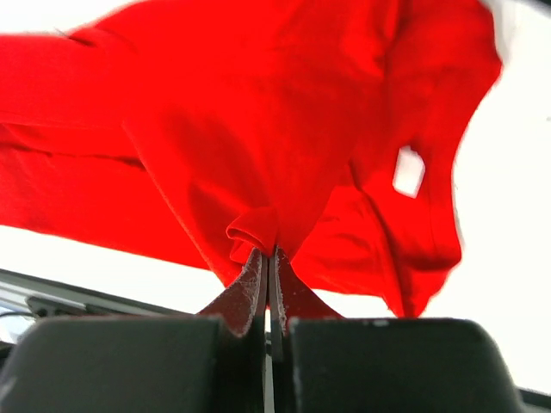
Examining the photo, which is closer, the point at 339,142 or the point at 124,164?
the point at 339,142

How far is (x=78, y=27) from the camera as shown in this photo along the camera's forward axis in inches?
11.80

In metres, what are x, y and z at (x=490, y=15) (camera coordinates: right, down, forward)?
(0.115, -0.101, 0.176)

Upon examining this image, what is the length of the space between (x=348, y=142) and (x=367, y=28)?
0.230ft

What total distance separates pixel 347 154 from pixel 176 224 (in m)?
0.197

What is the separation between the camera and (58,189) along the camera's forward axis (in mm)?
414

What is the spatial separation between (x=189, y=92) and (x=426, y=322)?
0.876ft

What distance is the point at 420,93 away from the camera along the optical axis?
20.7 centimetres

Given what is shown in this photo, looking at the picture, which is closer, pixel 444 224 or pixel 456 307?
pixel 444 224

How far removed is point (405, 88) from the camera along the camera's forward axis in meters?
0.209

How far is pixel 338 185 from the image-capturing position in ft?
0.820

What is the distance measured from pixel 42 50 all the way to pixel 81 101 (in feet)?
0.177

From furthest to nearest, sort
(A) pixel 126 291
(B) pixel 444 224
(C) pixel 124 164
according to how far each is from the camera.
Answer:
(A) pixel 126 291
(C) pixel 124 164
(B) pixel 444 224

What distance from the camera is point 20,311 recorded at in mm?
610

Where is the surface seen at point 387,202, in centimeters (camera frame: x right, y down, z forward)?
(8.3, -0.3, 24.5)

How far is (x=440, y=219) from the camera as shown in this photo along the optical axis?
9.23 inches

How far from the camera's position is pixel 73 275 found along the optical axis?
1.610 ft

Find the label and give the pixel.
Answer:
[409, 170]
